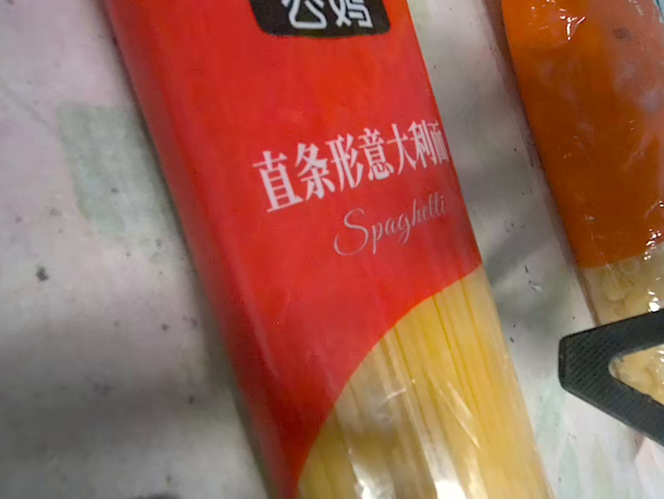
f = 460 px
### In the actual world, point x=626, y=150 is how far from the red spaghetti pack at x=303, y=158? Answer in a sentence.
The vector from point x=626, y=150 to the red spaghetti pack at x=303, y=158 has a length of 18 centimetres.

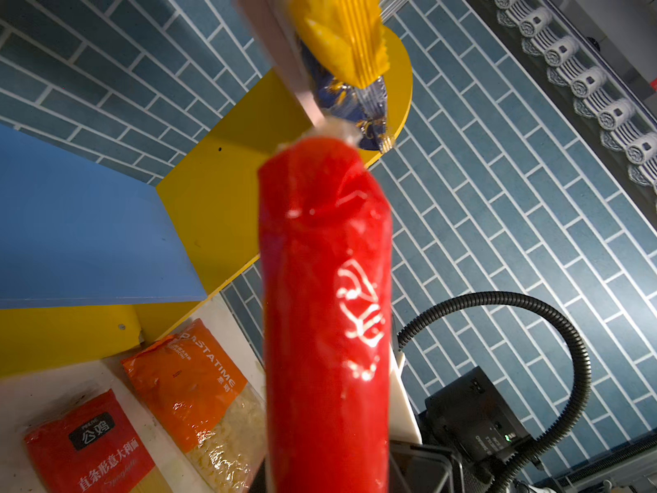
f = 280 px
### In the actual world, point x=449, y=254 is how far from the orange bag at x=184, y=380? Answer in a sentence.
The vector from point x=449, y=254 to the orange bag at x=184, y=380 has a length of 56 centimetres.

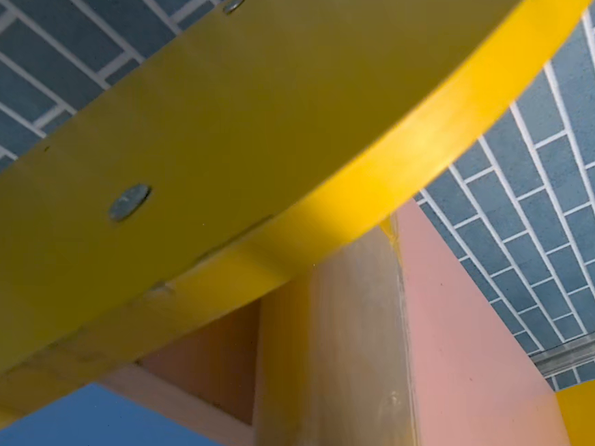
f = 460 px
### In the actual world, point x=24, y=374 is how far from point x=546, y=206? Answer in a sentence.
The vector from point x=24, y=374 to point x=546, y=206 has a length of 53 centimetres.

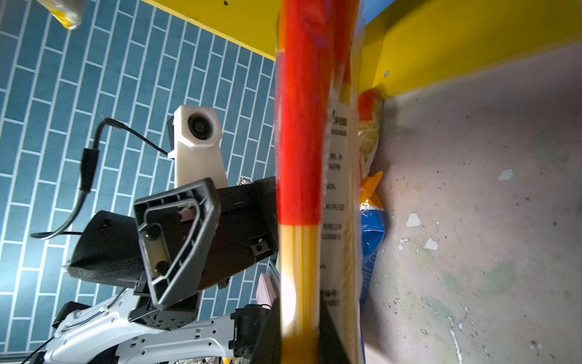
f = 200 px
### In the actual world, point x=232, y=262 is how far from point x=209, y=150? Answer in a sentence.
The vector from point x=232, y=262 to point x=209, y=150 has a length of 8 centimetres.

